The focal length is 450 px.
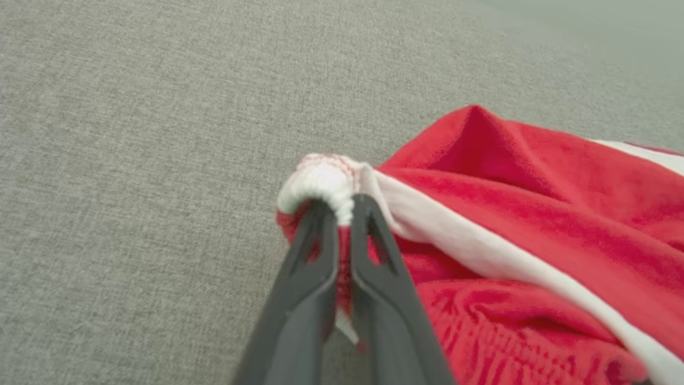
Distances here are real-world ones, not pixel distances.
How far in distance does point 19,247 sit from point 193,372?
0.214 ft

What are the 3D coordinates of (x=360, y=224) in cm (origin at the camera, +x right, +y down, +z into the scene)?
(0.4, 0.6, 9.0)

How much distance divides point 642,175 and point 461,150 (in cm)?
7.2

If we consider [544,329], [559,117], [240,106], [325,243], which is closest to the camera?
[325,243]

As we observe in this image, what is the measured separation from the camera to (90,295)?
127 millimetres

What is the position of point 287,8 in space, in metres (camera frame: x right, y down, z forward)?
(-0.032, -0.109, 0.259)

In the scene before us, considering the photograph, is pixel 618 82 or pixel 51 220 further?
pixel 618 82

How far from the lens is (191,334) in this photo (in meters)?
0.130

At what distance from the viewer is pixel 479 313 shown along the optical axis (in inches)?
4.30

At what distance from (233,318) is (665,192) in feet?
0.549

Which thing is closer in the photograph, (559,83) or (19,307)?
(19,307)

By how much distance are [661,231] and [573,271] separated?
0.231ft

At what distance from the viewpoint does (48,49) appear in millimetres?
184

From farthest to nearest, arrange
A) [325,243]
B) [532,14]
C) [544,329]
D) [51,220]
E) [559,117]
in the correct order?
[532,14]
[559,117]
[51,220]
[544,329]
[325,243]

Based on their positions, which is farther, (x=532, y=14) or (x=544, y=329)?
(x=532, y=14)

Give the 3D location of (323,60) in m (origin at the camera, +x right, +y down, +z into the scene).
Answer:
(-0.009, -0.070, 0.232)

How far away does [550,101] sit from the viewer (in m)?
0.274

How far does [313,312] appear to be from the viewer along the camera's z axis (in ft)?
0.240

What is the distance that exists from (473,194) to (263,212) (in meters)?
0.073

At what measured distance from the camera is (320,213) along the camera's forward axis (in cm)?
9.4

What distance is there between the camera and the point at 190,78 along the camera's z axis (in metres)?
0.195

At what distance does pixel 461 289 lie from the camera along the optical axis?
0.112 metres
